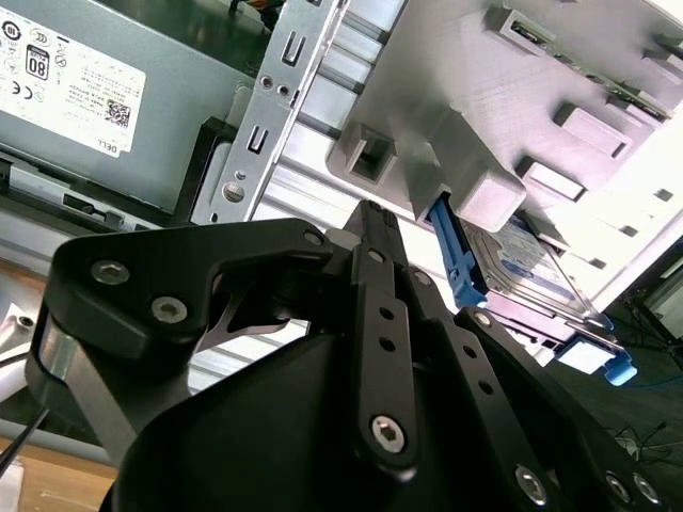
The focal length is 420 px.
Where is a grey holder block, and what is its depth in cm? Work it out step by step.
Location: (572, 117)
Edges: (559, 111), (627, 151)
Size in pixels = sqrt((627 - 559)^2 + (151 - 111)^2) = 79 px
Real size ≈ 6.3 cm
Distance = focal length * real size / size in pixels = 420 * 6.3 / 79 = 33.5 cm
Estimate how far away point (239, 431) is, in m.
0.062
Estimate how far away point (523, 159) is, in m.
0.341
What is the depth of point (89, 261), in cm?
7.4
